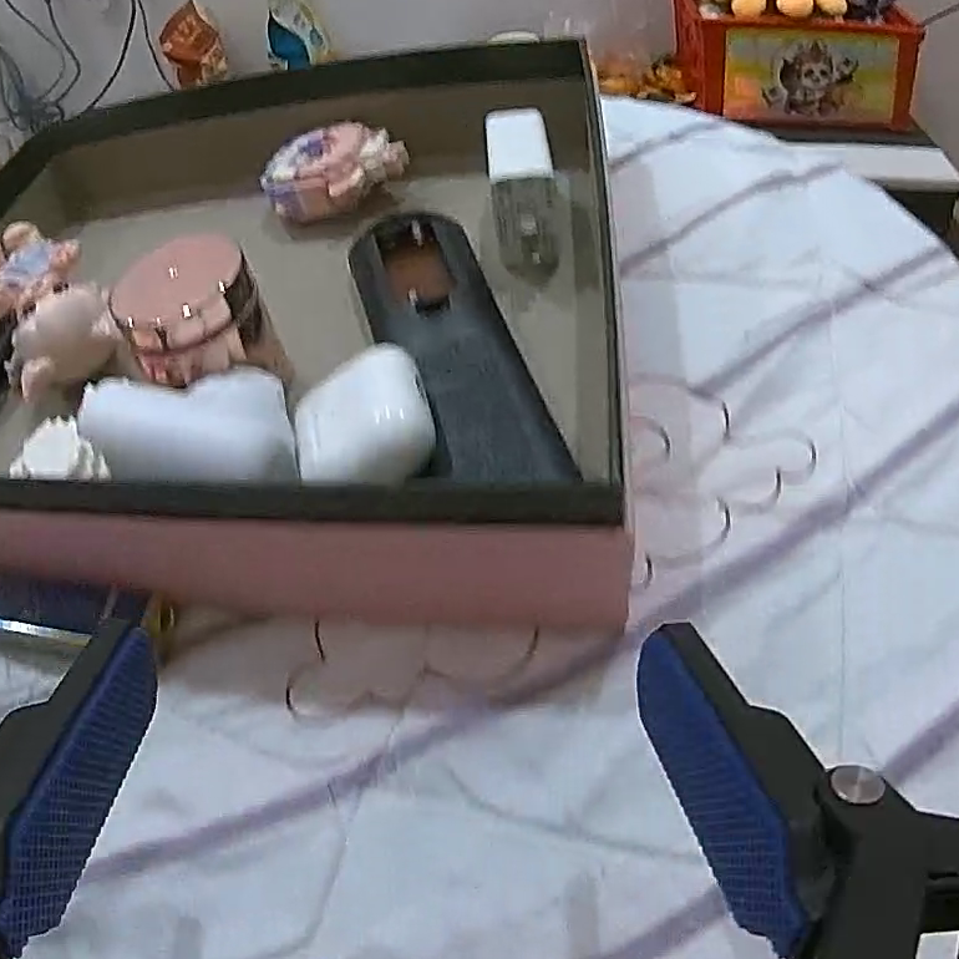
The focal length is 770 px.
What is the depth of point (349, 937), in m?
0.14
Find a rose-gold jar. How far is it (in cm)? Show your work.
Position in the image: (189, 309)
Edge pixels: (129, 349), (260, 298)
Span in the image = sqrt((260 - 129)**2 + (349 - 298)**2) = 141 px
True span ~ 4.3 cm
Depth = focal length * true span / span in the image = 770 * 4.3 / 141 = 23.5 cm
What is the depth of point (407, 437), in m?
0.20
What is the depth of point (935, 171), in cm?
76.8
